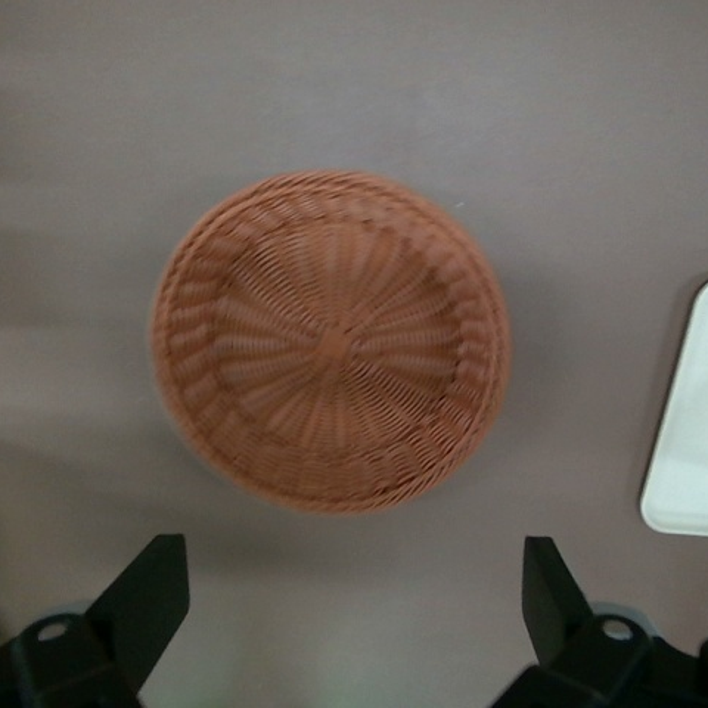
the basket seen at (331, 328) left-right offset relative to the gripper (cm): 5 to the left
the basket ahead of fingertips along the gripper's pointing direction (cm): 35
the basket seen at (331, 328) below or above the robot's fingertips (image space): above
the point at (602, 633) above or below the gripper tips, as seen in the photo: below
